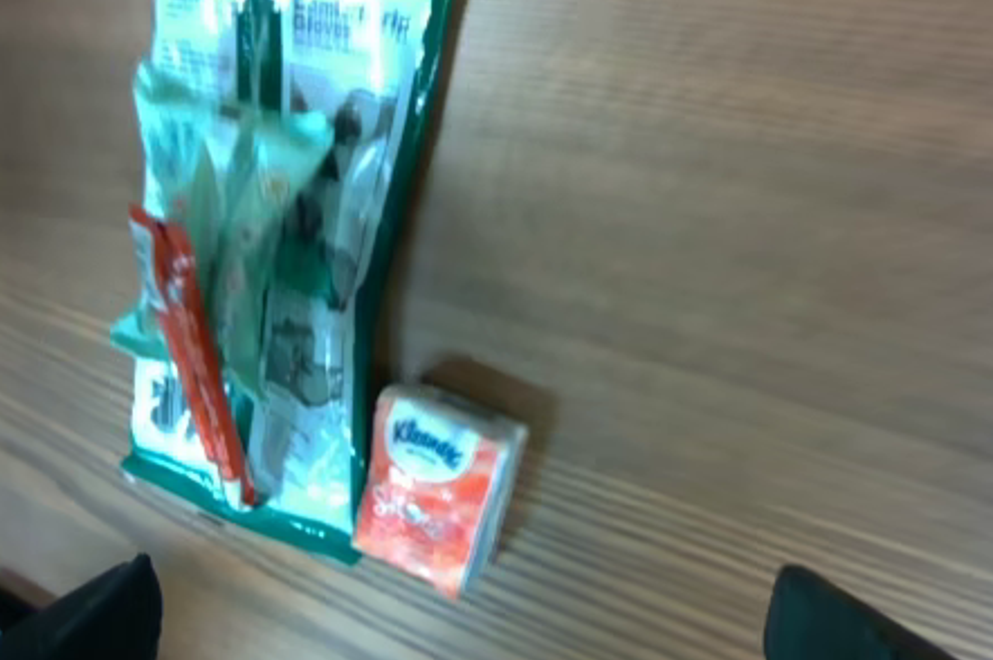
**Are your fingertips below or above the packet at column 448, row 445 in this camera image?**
below

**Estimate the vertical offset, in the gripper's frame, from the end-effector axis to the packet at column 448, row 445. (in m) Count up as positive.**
-0.076

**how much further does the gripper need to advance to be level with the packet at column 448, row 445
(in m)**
0.153

